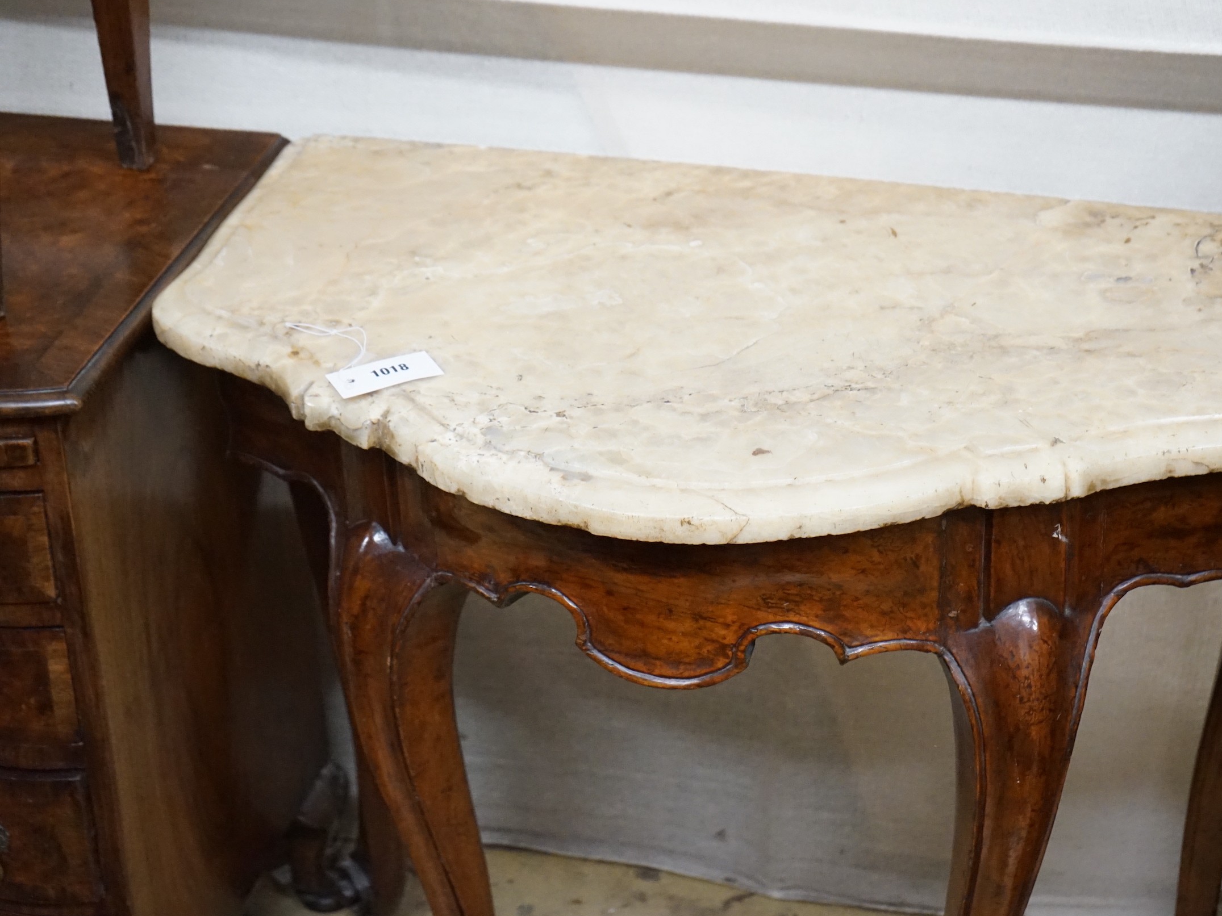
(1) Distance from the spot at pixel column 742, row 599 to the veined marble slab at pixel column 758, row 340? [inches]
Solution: Approx. 9 in
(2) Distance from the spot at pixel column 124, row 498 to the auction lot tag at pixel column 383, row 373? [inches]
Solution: Approx. 13 in
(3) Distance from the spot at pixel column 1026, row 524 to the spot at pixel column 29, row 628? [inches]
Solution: Approx. 32 in
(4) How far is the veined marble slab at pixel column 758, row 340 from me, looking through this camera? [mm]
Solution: Approx. 1718 mm
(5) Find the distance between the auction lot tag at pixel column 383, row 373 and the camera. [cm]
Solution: Approx. 165 cm
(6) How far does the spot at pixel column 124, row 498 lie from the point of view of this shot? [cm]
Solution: Approx. 186 cm
